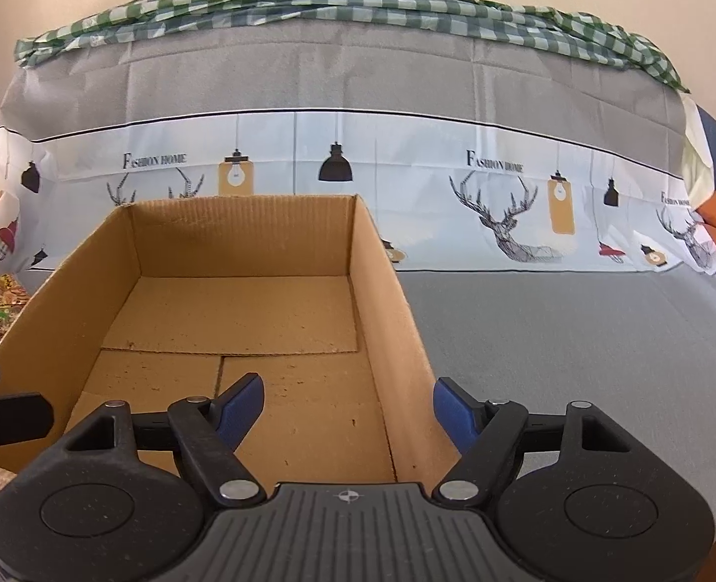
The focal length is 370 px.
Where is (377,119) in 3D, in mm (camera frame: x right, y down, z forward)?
(34, -292, 587)

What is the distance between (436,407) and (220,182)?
22.24 inches

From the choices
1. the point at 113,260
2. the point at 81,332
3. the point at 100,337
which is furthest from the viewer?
the point at 113,260

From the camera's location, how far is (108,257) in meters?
0.33

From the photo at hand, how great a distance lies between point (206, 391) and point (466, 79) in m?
0.65

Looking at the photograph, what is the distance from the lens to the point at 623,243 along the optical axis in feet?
2.17

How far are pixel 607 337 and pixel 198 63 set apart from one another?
0.77 metres

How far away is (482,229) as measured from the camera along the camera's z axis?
2.073 feet

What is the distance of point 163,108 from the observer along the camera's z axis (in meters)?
0.53

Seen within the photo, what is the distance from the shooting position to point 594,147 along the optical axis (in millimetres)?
651

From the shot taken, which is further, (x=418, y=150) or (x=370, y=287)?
(x=418, y=150)

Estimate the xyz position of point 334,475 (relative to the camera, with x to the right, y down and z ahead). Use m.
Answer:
(-0.016, 0.126, 0.233)

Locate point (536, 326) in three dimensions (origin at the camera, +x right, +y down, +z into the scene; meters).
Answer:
(0.224, 0.043, 0.429)

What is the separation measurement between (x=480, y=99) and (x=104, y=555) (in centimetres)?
73.6

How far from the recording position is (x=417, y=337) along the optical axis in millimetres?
203

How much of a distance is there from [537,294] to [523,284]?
29 millimetres

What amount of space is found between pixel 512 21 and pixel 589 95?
23.3 centimetres

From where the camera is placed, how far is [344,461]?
0.797 feet

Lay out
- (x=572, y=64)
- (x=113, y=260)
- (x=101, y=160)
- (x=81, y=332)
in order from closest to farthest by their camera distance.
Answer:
(x=81, y=332)
(x=113, y=260)
(x=101, y=160)
(x=572, y=64)

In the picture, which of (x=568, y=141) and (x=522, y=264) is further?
(x=568, y=141)

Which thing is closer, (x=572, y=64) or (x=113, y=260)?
(x=113, y=260)

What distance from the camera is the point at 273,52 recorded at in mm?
528

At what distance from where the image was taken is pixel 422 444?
16.6 cm
